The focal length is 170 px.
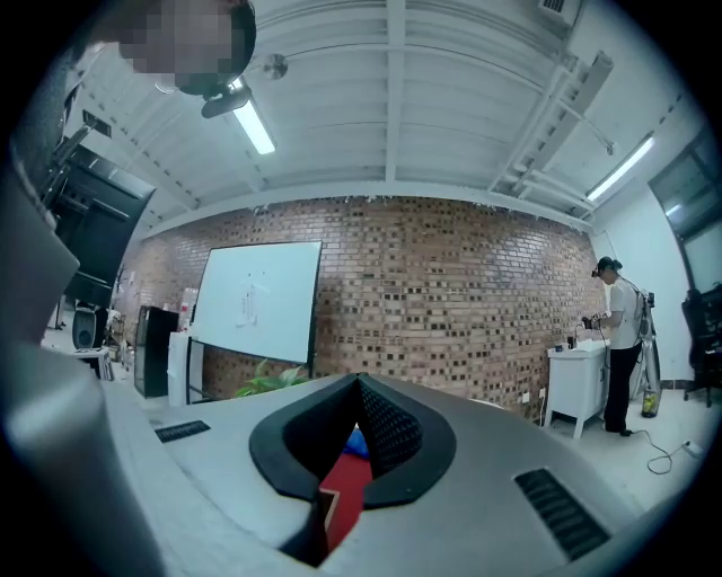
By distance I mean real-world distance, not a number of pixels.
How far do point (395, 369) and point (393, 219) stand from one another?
1759 mm

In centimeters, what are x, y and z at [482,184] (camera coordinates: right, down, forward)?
(212.0, -177.8, 230.5)

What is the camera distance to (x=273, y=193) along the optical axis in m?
2.34

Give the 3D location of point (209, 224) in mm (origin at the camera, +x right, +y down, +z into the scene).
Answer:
(-2674, -1104, 2342)

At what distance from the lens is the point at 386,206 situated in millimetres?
2123

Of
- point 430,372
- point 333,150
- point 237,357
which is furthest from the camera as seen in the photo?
point 333,150

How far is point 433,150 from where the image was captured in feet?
6.25

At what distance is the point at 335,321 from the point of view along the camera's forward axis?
176.7 cm

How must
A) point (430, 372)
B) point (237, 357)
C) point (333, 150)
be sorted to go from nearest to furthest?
point (430, 372)
point (237, 357)
point (333, 150)

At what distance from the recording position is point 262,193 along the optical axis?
2371 millimetres

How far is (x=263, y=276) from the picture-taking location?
1546mm

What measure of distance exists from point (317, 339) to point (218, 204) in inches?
122.31

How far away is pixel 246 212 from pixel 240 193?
85.6 centimetres

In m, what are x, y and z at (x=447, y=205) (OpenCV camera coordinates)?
(1.218, -1.131, 2.086)

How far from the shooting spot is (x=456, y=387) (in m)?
1.50

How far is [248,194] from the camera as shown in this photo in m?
2.62

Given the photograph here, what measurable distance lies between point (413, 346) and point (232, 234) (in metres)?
2.93

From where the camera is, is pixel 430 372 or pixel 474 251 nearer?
pixel 430 372

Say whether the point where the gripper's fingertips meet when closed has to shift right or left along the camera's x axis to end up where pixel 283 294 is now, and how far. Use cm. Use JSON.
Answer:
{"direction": "left", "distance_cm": 68.9}

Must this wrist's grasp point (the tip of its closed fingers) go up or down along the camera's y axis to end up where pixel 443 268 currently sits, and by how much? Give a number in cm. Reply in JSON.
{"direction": "up", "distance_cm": 26.1}

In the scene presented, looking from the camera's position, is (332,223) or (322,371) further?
(332,223)

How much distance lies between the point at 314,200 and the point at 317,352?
2025 millimetres

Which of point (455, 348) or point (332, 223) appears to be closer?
point (455, 348)

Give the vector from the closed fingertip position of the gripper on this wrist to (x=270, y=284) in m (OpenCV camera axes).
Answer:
(-0.849, -0.074, 1.411)

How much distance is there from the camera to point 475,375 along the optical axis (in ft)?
4.96

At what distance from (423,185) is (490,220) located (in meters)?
1.09

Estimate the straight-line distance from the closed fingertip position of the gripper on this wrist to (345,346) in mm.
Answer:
1691
